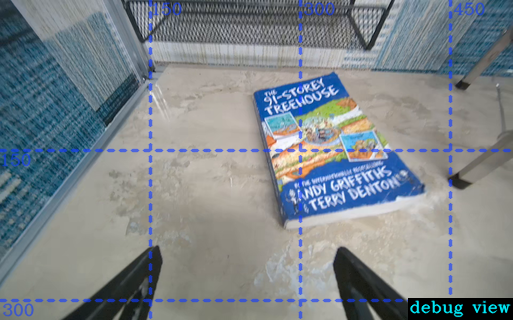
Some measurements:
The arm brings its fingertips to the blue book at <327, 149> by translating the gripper 0.095 meters to the right, 0.001 meters up and 0.122 meters forward.
